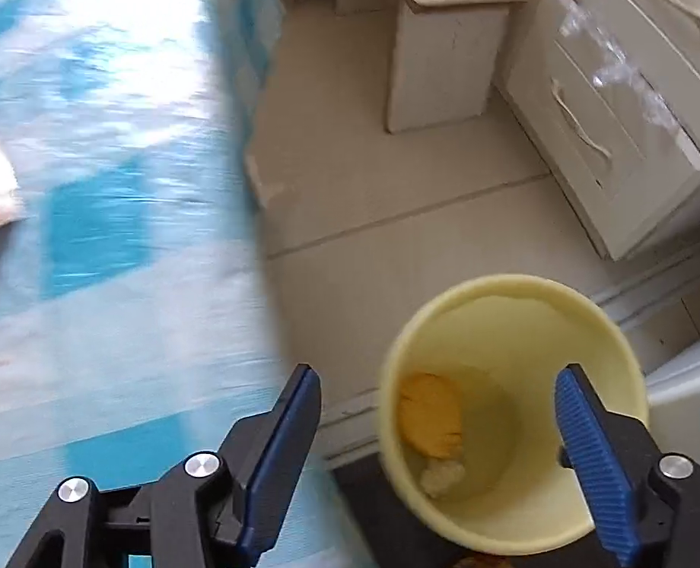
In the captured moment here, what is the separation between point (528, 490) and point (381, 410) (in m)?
0.226

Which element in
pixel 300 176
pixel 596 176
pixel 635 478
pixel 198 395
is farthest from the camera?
pixel 300 176

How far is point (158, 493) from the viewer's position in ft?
0.239

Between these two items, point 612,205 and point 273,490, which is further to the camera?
point 612,205

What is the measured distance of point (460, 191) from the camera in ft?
2.268

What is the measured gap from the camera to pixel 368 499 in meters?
0.520

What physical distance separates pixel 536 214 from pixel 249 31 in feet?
1.619

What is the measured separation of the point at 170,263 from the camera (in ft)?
0.568

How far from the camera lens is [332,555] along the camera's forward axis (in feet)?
0.451

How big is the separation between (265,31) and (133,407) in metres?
0.501

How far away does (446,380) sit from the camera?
502 mm

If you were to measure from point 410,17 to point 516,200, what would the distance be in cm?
32.5

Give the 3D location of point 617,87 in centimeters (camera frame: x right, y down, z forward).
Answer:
(29.6, -22.3, 43.4)

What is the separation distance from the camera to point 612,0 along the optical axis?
391 mm

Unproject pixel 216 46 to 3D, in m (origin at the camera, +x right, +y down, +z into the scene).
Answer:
(-0.080, -0.130, 0.231)

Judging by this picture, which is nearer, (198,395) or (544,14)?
(198,395)

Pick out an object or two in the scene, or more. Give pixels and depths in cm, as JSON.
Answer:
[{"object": "tiled floor", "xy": [408, 209], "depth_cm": 67.8}]

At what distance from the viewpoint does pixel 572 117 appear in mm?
516
